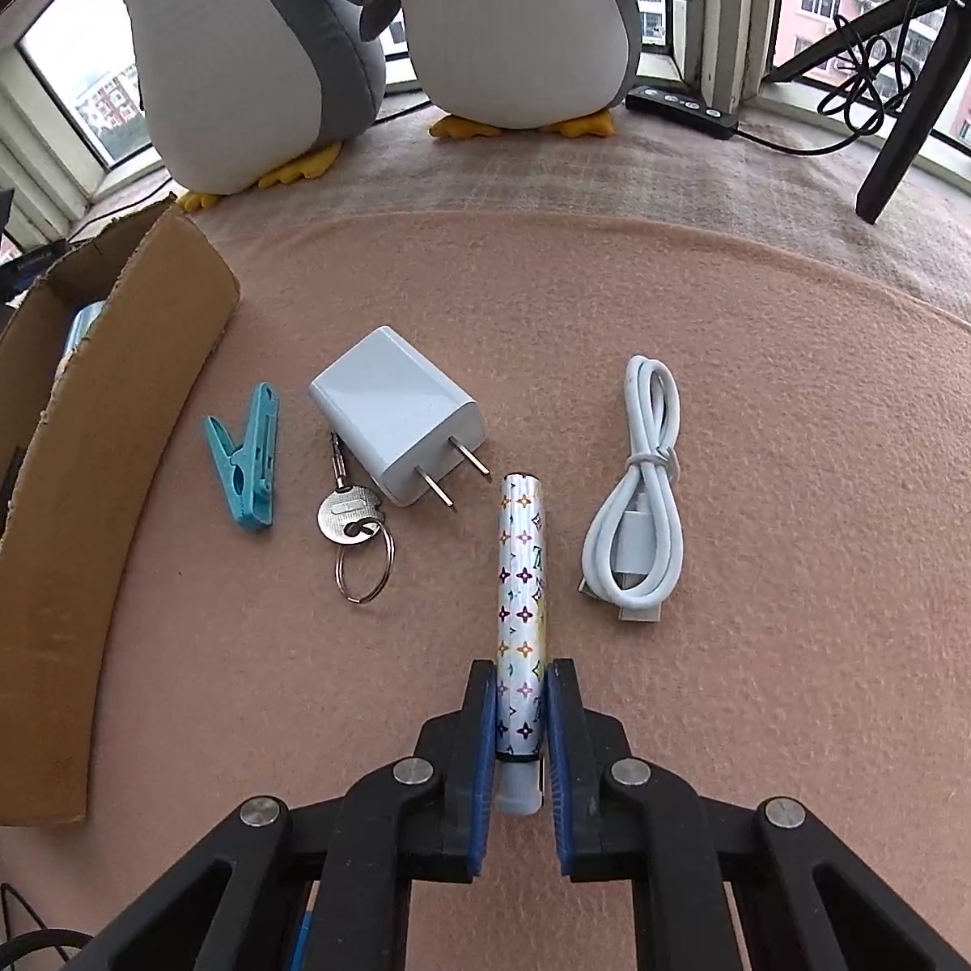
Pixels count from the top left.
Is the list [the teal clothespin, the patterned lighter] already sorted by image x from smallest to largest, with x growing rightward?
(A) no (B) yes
B
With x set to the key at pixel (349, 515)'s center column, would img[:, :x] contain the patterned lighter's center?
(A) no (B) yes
A
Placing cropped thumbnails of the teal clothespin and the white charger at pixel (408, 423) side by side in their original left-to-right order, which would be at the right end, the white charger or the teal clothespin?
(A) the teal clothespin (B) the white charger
B
